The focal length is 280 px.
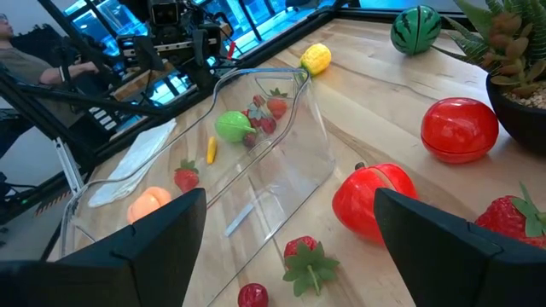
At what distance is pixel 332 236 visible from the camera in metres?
0.240

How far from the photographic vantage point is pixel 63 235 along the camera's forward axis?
0.477m

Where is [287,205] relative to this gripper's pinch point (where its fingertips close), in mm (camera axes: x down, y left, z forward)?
(37, -6, 183)

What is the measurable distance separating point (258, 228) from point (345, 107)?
0.671ft

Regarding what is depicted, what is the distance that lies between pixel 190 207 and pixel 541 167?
25.2 cm

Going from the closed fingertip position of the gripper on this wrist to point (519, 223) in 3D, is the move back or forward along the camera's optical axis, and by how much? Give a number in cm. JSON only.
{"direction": "forward", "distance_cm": 5.0}

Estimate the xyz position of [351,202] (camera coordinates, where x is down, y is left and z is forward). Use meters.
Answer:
(0.036, -0.058, 0.202)

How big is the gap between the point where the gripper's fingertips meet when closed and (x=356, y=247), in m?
0.139

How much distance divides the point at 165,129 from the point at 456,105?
58.0 cm

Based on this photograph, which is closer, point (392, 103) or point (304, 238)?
point (304, 238)

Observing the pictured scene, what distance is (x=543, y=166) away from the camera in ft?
0.663

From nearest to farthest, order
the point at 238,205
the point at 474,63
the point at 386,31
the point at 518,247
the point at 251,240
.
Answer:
the point at 518,247, the point at 474,63, the point at 251,240, the point at 238,205, the point at 386,31

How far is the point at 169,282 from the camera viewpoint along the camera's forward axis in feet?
0.244

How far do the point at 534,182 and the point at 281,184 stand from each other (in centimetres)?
21.7

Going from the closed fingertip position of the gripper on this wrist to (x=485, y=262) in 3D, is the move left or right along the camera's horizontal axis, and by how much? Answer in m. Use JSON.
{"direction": "right", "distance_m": 0.036}

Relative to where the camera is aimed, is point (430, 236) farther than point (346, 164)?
No

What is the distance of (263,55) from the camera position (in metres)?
0.706

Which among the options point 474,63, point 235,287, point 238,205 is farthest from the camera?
point 238,205

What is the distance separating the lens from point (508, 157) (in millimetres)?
219

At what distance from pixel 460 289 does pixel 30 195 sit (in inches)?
37.81

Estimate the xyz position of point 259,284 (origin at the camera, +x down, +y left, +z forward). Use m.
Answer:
(0.106, 0.010, 0.223)

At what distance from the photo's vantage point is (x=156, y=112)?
2.262 feet

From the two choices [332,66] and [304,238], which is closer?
[304,238]

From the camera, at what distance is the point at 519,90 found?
18.4 centimetres

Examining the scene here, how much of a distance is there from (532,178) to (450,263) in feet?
0.635

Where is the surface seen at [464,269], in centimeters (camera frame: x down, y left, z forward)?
(2.8, -4.6, 6.5)

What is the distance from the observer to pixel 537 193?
191mm
